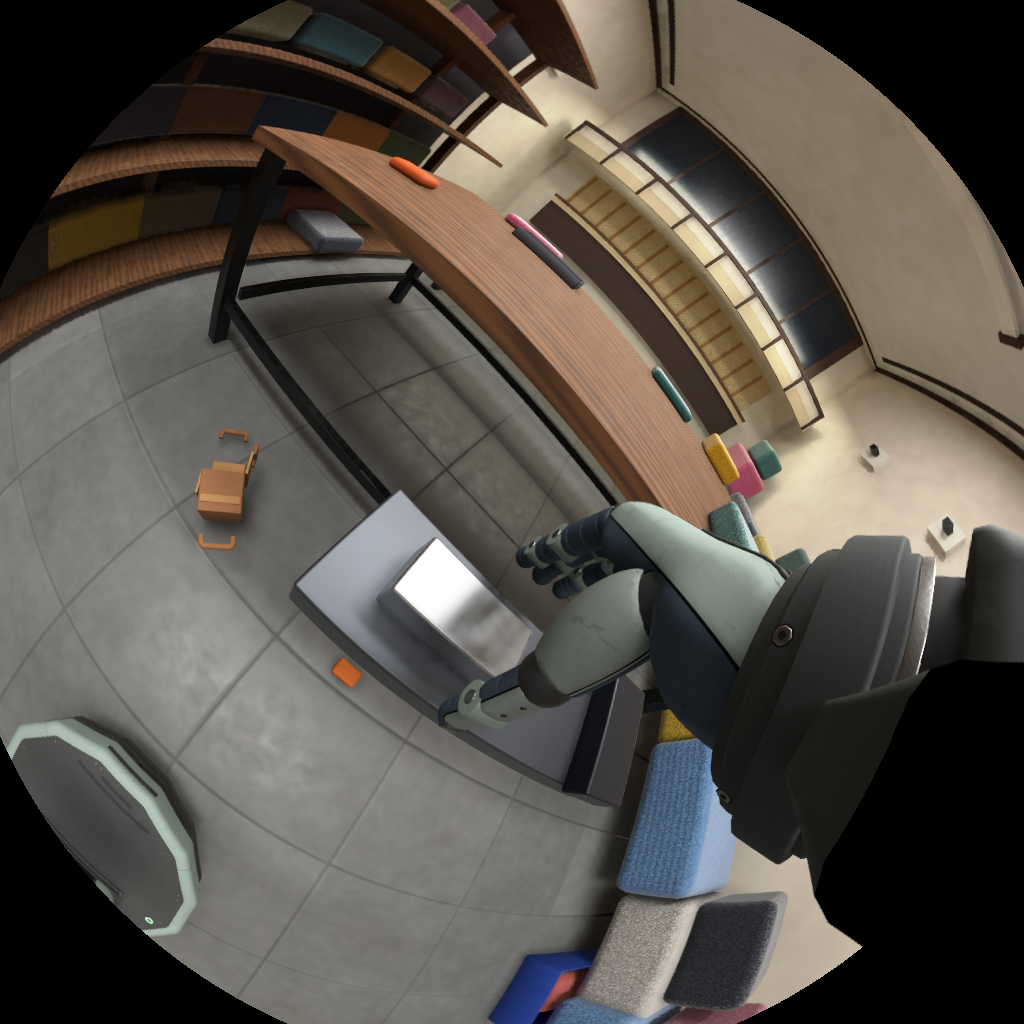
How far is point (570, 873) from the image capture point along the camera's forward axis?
848 millimetres

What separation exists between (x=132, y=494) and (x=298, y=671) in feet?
2.446

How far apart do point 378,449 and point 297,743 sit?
3.596 ft

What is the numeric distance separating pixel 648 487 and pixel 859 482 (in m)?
3.695

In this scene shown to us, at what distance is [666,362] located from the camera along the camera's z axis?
4052mm

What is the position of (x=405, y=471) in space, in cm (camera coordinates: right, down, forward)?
(-43.8, -16.6, 133.1)

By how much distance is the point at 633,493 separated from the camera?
0.581m

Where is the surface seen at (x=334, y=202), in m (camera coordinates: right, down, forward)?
(-1.258, -2.193, 1.421)

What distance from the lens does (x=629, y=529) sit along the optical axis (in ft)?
0.322

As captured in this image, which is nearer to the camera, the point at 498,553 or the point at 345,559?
the point at 345,559

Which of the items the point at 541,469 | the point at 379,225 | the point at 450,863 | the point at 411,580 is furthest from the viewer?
the point at 541,469

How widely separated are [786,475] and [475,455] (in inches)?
154.11

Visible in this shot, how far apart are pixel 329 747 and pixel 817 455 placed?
5016 mm

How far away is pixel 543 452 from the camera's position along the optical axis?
2.176 metres

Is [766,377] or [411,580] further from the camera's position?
[766,377]

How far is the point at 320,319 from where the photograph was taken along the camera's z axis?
132.5 centimetres

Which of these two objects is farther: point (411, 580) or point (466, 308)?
point (466, 308)

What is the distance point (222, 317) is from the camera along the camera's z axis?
0.798m

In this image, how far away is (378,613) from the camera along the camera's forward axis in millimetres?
137

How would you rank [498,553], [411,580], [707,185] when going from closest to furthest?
[411,580] → [498,553] → [707,185]

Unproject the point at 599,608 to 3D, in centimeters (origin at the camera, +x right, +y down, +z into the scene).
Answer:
(2.1, 2.3, 7.7)

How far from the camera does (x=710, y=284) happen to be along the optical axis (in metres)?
3.252

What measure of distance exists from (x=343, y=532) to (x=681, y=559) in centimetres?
113.6
